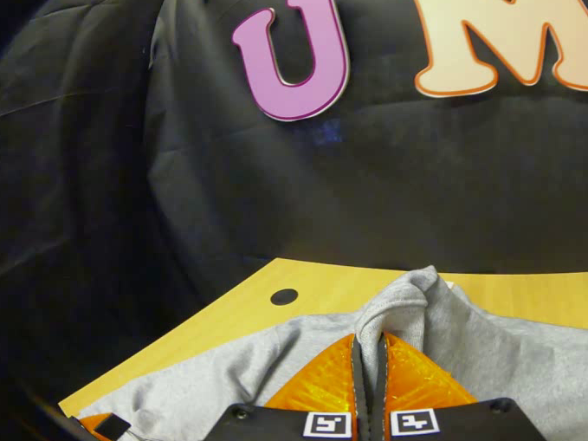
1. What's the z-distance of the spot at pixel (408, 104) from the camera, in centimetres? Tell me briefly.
The spot at pixel (408, 104) sits 37.2 cm from the camera.
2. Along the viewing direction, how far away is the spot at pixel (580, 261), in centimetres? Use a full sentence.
The distance from the camera to the spot at pixel (580, 261) is 28.3 cm.
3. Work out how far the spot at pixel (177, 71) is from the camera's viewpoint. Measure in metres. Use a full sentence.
The spot at pixel (177, 71) appears at a camera distance of 0.676 m.
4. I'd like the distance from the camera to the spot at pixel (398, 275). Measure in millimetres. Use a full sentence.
In camera coordinates, the spot at pixel (398, 275) has a depth of 510 mm.
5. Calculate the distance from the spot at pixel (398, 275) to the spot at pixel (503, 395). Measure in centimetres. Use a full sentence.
In the real scene, the spot at pixel (398, 275) and the spot at pixel (503, 395) are separated by 35.8 cm, point to point.
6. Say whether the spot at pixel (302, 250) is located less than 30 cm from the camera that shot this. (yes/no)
no
